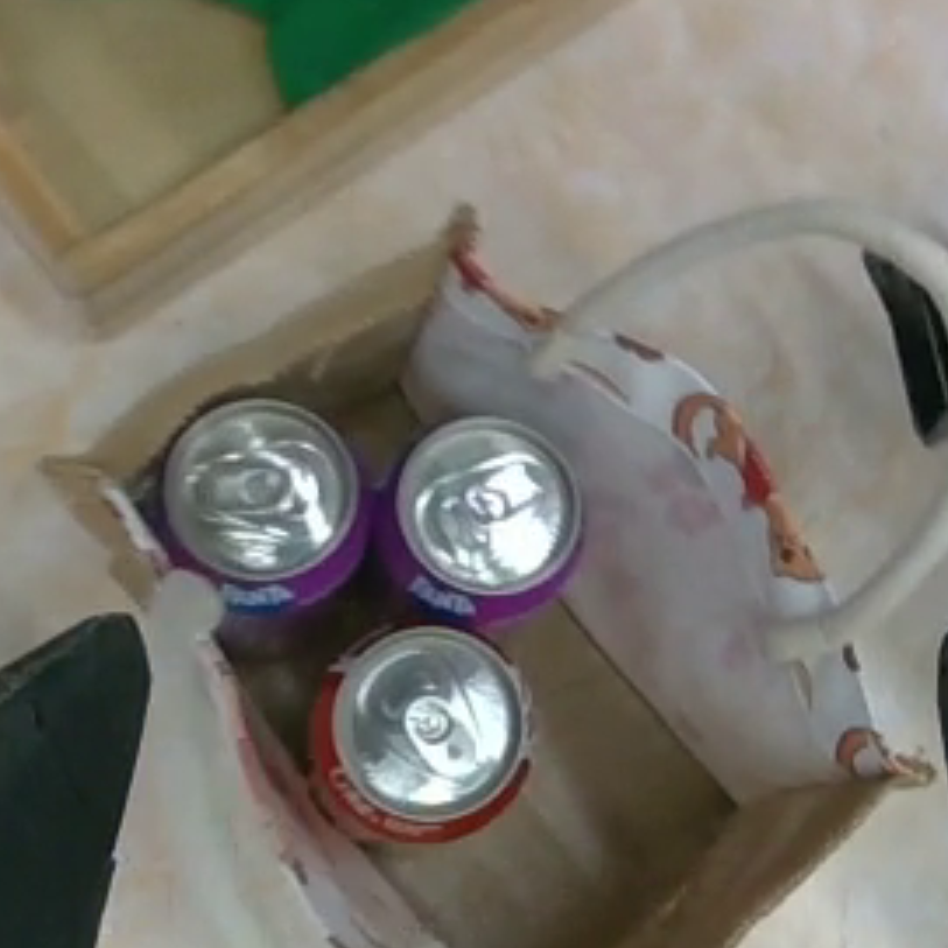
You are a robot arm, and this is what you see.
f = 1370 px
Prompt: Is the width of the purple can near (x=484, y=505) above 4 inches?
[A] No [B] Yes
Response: A

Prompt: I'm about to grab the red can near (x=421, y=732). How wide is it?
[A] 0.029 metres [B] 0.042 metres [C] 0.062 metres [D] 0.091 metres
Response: C

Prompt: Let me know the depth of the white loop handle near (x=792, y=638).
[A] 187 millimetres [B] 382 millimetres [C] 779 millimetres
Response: B

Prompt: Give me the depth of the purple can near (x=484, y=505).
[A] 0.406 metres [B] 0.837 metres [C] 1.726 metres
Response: A

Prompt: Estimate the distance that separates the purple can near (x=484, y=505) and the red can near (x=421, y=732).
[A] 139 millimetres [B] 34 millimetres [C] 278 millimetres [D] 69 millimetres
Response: D

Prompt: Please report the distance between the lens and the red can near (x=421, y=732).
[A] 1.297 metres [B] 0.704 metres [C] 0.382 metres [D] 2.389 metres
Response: C

